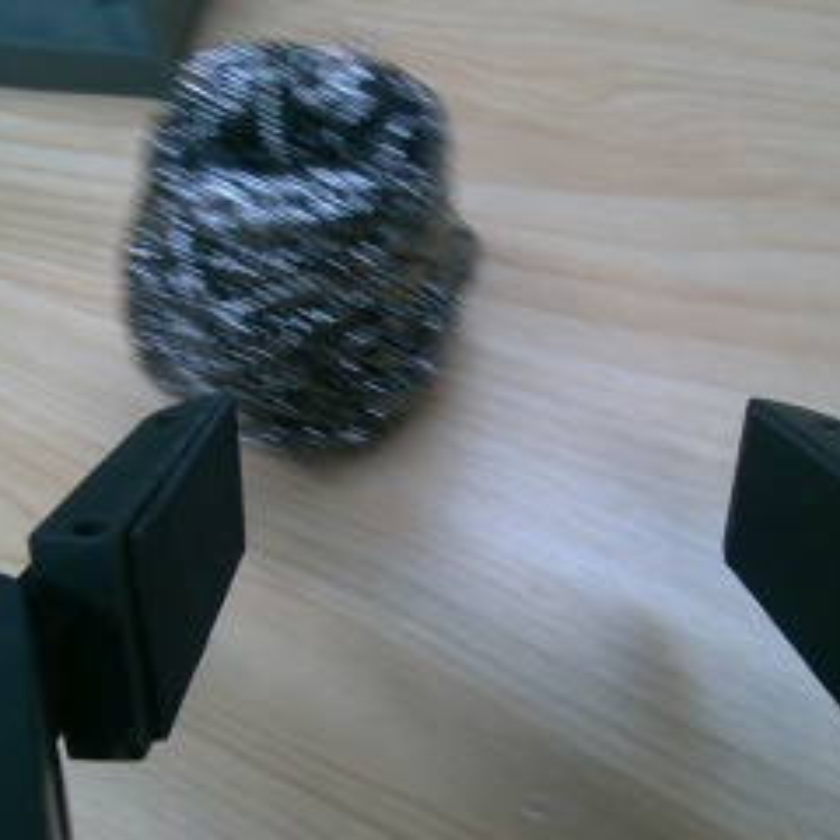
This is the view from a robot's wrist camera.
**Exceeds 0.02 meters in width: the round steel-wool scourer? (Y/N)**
Y

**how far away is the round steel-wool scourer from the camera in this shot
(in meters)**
about 0.105 meters

